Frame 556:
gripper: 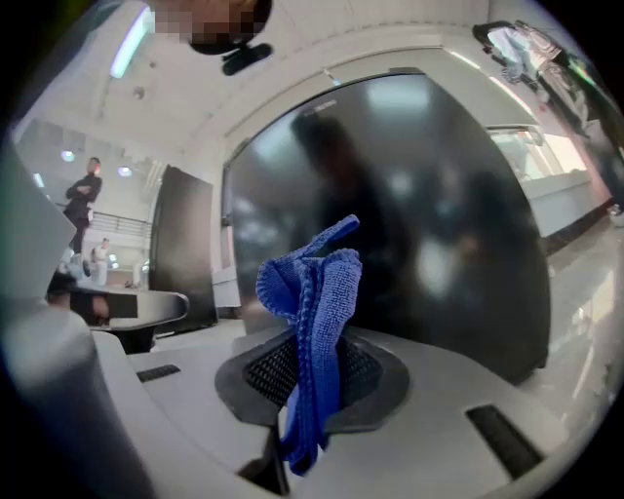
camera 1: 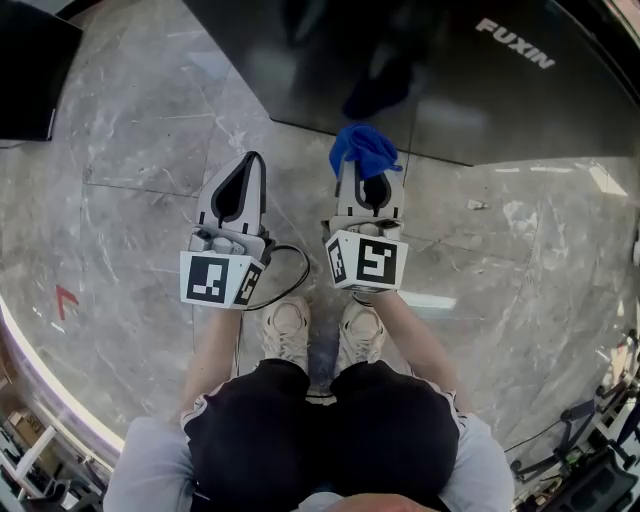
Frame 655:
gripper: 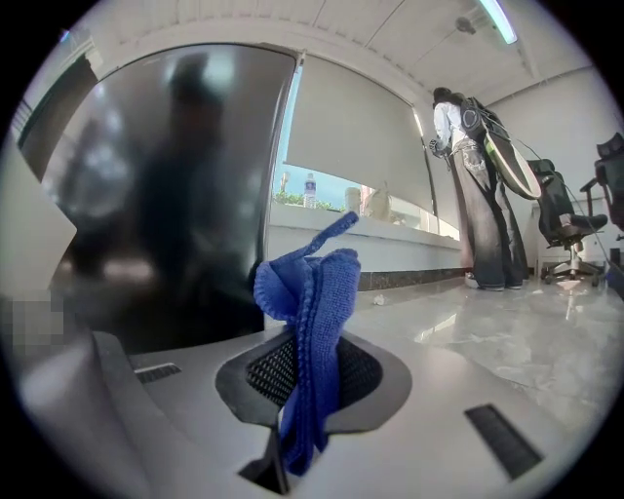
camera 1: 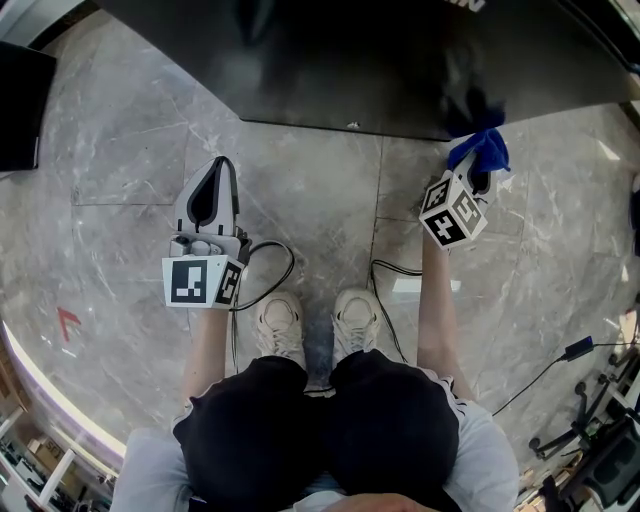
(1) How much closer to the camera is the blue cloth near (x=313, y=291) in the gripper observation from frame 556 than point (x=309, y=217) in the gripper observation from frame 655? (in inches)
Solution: 22.0 inches
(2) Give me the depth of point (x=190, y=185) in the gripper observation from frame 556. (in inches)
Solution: 32.0 inches
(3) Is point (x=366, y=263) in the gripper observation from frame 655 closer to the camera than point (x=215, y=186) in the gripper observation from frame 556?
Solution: Yes
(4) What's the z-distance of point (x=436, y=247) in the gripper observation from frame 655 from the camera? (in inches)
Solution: 39.7 inches
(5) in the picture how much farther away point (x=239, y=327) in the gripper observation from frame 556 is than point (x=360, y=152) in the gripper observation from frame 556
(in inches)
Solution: 24.3 inches
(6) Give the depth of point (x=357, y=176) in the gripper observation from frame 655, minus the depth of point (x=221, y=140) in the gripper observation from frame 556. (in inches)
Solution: -24.0 inches
